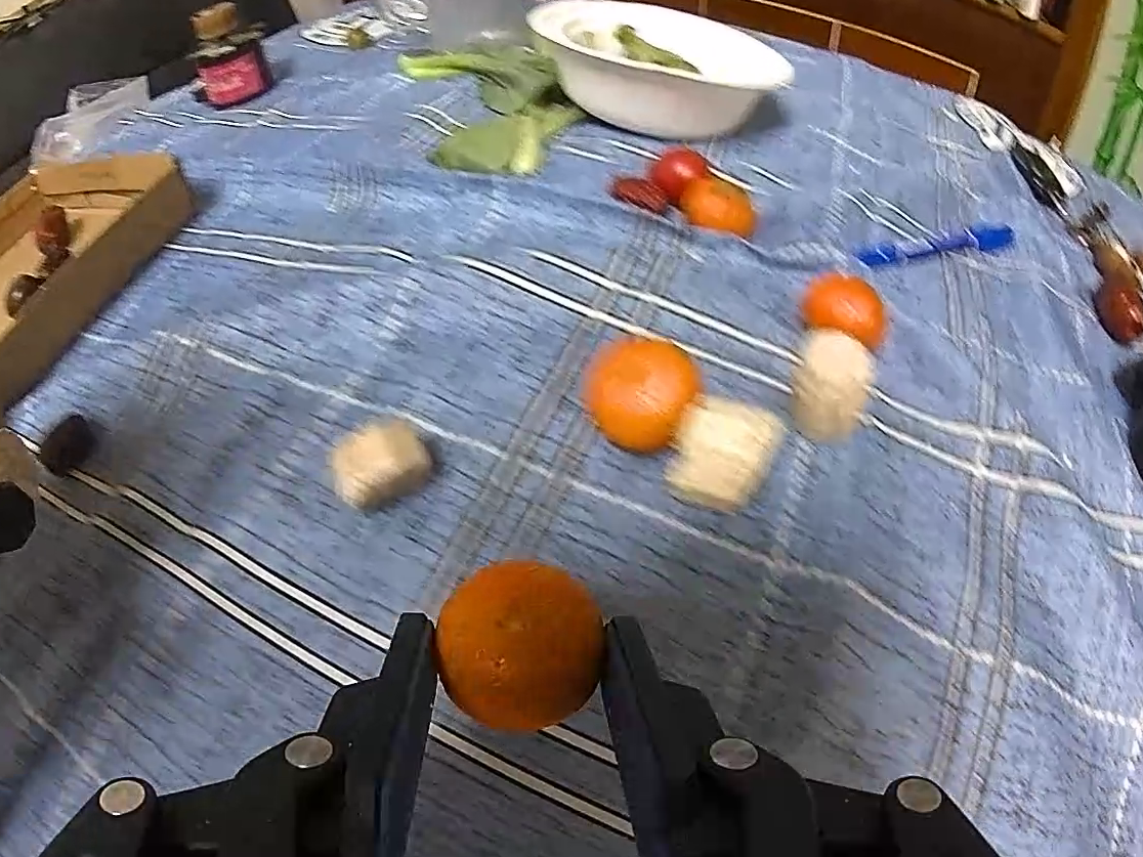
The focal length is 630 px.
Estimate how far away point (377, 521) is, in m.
0.188
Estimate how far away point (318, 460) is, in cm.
20.4
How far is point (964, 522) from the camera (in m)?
0.170
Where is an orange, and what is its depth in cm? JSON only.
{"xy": [519, 644], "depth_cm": 10.6}
